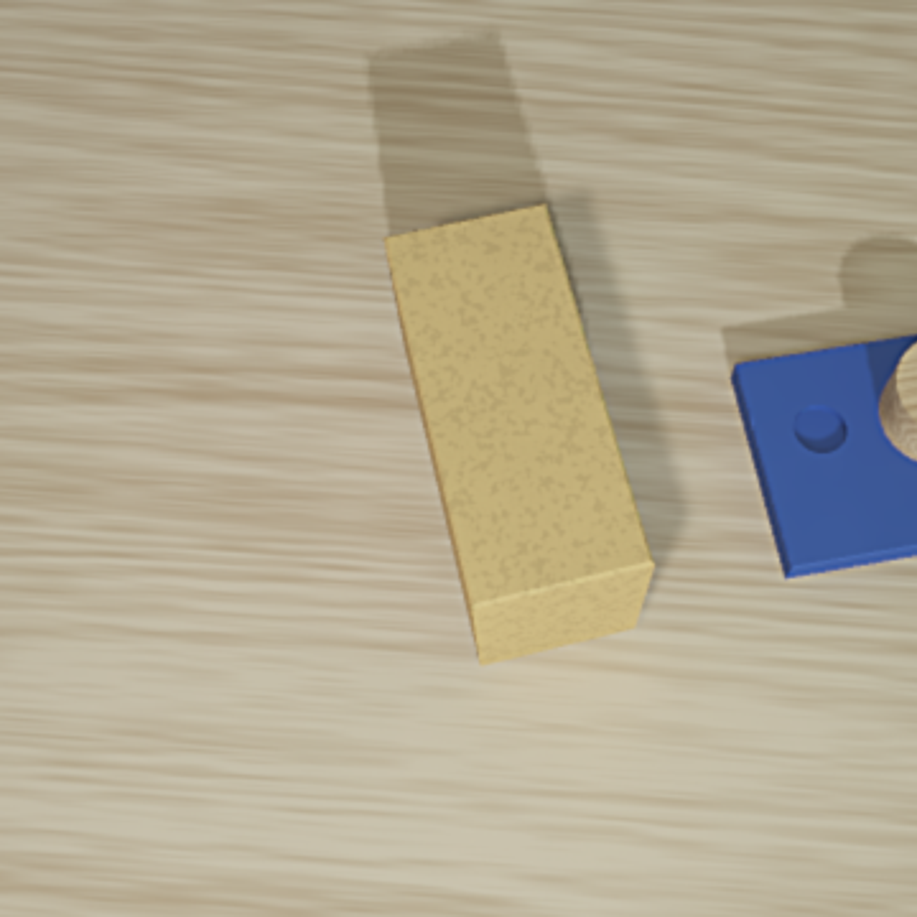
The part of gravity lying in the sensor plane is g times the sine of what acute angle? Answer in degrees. 23 degrees.
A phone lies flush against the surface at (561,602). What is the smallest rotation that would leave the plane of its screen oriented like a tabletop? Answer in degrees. 90 degrees.
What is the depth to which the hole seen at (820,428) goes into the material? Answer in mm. 3 mm.
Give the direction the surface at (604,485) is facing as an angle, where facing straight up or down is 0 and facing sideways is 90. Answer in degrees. 0 degrees.
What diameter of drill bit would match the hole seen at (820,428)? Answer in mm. 14 mm.
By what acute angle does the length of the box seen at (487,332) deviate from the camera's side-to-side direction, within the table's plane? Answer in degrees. 77 degrees.
